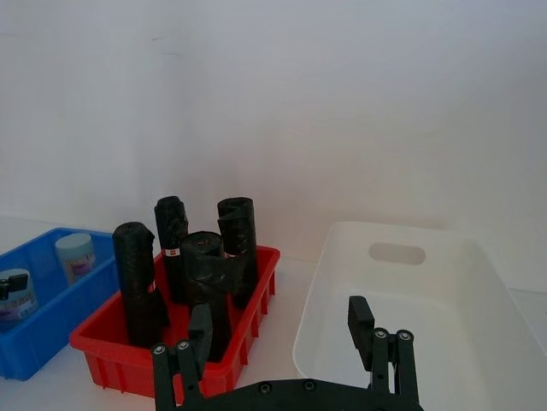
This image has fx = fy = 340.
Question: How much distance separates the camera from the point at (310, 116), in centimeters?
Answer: 51.7

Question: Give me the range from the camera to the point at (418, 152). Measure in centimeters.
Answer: 49.2

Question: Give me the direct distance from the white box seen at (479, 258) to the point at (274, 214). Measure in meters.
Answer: 0.316

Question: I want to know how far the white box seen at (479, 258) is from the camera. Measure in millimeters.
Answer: 411

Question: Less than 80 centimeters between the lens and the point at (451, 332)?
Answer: yes

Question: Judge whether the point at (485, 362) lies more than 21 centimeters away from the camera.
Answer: yes

